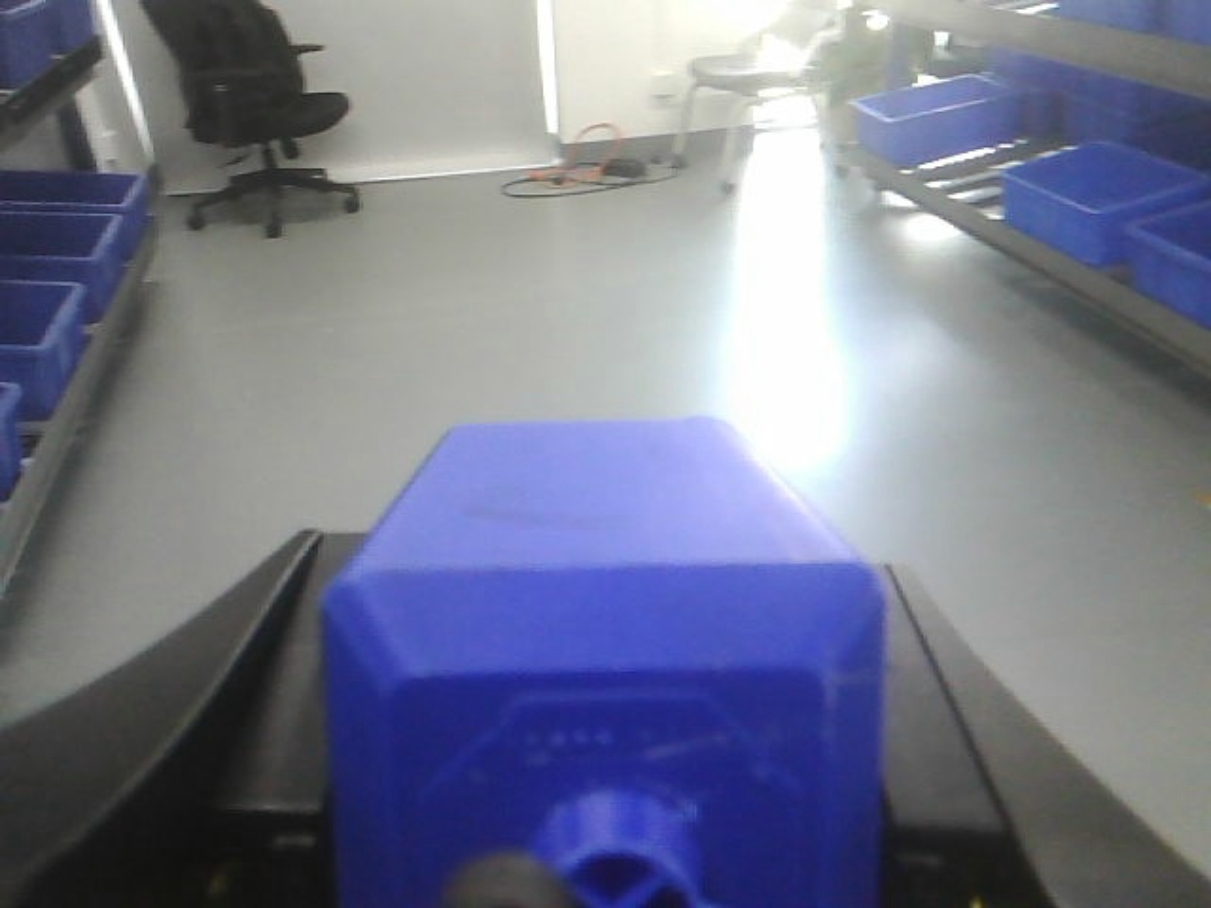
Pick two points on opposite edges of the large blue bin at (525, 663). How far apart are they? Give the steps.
Physical size ≈ 4.4 cm
Edge pixels: (326, 663), (880, 663)
Apparent size = 880 − 326 = 554 px
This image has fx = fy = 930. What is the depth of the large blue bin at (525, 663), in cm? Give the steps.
Depth = focal length × physical size / apparent size = 930 × 4.4 / 554 = 7.4 cm
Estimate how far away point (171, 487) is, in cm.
201.7
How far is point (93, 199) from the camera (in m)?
2.729
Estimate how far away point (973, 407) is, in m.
2.134
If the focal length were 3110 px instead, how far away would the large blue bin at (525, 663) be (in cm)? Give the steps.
Depth = focal length × physical size / apparent size = 3110 × 4.4 / 554 = 24.7 cm
